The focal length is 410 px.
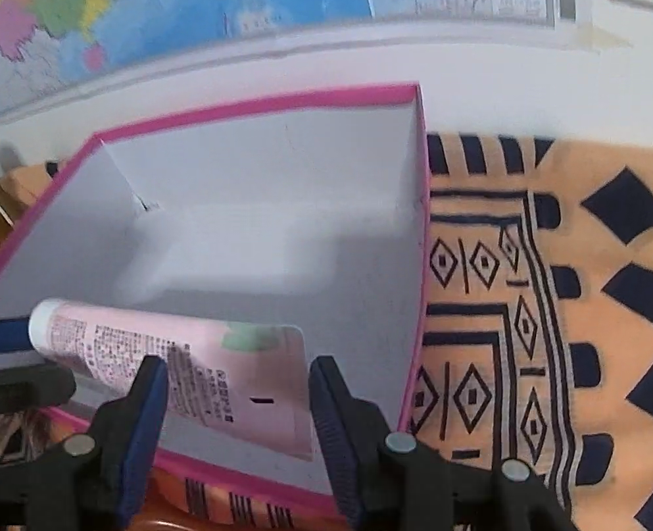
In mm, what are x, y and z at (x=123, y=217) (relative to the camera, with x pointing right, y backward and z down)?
(-200, -365, -49)

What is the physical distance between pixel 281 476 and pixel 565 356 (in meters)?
0.189

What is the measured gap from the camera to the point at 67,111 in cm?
38.4

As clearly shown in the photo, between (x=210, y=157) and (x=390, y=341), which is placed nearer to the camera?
(x=390, y=341)

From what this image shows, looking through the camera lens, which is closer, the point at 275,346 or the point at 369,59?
the point at 275,346

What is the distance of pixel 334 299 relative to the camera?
27.8cm

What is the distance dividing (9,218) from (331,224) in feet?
1.790

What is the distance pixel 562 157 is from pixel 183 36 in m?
0.317

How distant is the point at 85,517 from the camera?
0.054 m

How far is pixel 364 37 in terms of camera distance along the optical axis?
26.1 cm

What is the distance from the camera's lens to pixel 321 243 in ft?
1.030

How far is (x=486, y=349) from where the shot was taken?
23.8 centimetres

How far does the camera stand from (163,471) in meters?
0.215

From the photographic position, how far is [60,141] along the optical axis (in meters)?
0.426

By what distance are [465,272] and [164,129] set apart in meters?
0.263

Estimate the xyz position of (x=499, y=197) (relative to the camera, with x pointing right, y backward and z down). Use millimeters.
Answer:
(135, -288, -50)

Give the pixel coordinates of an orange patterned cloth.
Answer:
(646, 314)

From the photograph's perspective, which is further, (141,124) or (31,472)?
(141,124)
